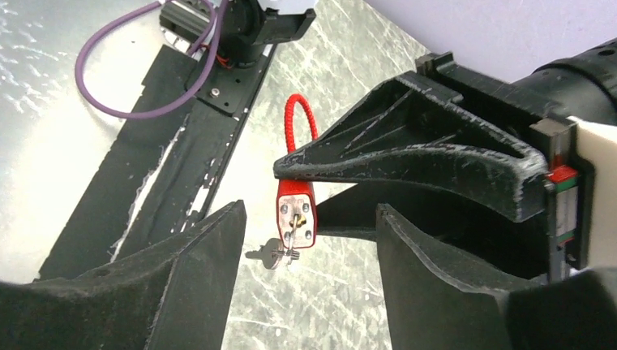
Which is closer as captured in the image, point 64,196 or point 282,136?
point 64,196

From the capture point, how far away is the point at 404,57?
679 mm

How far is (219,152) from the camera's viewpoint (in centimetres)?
45.7

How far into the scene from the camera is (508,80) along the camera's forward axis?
0.780 meters

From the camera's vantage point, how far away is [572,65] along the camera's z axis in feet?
0.474

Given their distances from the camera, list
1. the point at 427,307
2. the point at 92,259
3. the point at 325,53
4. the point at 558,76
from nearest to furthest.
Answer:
the point at 427,307 < the point at 558,76 < the point at 92,259 < the point at 325,53

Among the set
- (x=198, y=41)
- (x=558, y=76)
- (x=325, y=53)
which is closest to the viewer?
(x=558, y=76)

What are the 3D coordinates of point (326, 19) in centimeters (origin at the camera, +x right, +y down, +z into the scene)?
(3.1, -27.0, 60.3)

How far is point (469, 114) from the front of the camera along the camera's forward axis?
0.413 feet

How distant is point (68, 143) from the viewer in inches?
14.93

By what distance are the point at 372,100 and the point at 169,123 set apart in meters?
0.323

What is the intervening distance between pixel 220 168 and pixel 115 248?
0.479 feet

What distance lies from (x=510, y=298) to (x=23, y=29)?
50.5 centimetres

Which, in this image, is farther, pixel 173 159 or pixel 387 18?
pixel 387 18

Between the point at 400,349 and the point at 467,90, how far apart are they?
10.6cm

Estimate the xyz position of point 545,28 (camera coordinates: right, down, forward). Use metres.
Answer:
(0.451, -0.279, 0.640)

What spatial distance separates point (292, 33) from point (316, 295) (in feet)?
1.097

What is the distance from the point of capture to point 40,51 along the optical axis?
38.6 cm

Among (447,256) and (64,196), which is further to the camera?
(64,196)

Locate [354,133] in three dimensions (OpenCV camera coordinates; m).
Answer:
(0.024, -0.021, 0.181)

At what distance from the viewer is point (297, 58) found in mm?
554

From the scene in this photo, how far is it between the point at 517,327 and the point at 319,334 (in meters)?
0.458

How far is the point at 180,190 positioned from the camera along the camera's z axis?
42.4 cm
